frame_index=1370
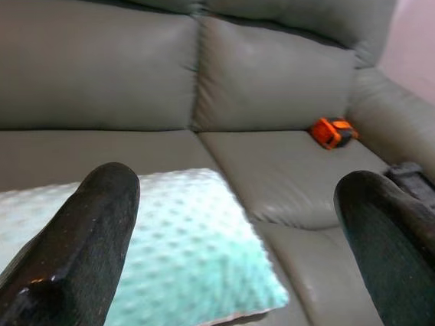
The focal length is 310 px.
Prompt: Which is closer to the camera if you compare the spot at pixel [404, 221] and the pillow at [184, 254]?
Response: That's the spot at pixel [404, 221].

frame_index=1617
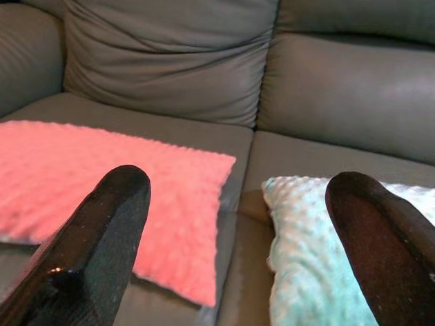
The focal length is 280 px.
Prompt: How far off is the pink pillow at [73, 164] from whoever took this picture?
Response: Roughly 0.401 meters from the viewpoint.

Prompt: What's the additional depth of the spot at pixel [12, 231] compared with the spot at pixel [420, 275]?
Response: Approximately 0.294 meters.

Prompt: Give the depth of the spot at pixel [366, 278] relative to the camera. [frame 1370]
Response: Looks like 0.086 meters.

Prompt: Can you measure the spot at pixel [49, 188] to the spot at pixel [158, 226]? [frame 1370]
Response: It comes to 0.156 meters.

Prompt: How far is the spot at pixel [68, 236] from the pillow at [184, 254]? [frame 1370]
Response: That's roughly 0.319 meters.

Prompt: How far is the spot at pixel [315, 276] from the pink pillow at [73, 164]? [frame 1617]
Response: Close to 0.348 meters.

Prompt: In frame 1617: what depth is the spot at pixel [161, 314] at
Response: I'd say 0.349 meters.

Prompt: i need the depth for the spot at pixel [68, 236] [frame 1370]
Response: Estimated at 0.063 meters.

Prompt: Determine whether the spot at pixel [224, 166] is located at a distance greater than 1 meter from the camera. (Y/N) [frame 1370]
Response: N

